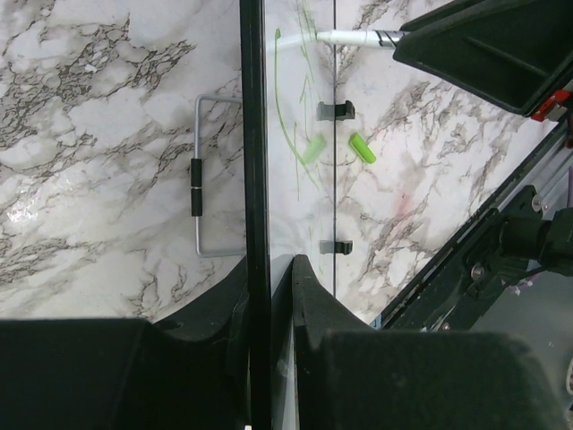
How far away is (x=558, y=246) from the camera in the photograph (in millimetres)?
458

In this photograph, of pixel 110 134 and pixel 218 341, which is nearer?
pixel 218 341

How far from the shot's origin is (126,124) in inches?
11.89

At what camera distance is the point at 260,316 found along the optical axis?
0.322ft

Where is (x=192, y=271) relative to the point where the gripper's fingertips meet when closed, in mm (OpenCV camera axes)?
(-88, 32, 191)

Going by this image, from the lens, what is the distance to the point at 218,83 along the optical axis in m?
0.33

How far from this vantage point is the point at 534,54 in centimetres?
18.3

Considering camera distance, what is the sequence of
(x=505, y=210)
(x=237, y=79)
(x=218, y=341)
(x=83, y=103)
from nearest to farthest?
(x=218, y=341)
(x=83, y=103)
(x=237, y=79)
(x=505, y=210)

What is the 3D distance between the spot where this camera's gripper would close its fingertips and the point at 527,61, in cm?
17.3

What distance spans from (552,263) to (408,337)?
55.9 centimetres

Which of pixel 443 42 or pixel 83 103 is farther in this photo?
pixel 83 103

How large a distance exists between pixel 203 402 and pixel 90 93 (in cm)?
30.3

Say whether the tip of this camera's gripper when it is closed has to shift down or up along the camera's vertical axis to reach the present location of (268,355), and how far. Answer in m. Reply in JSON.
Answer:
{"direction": "down", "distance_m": 0.020}

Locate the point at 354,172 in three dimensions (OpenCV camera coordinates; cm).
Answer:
(7.9, -5.6, 42.0)

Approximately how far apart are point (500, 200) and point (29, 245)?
0.61 metres

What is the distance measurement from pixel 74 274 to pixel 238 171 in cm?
17.2

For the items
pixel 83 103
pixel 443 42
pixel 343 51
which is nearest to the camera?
pixel 443 42

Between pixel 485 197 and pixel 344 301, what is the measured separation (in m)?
0.29

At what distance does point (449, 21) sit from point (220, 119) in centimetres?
21.6

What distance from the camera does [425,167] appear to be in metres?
0.47

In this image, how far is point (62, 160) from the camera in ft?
0.93

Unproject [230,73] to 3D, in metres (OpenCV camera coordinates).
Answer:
(-0.057, -0.141, 0.339)

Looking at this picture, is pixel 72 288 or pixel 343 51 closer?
pixel 72 288

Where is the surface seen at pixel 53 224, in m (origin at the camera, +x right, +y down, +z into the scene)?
(-0.193, 0.004, 0.284)

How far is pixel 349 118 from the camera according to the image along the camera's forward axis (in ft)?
1.26

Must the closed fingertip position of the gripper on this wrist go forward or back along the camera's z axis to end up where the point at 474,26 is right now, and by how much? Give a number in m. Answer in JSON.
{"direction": "forward", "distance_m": 0.035}

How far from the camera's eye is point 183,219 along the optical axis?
332 mm
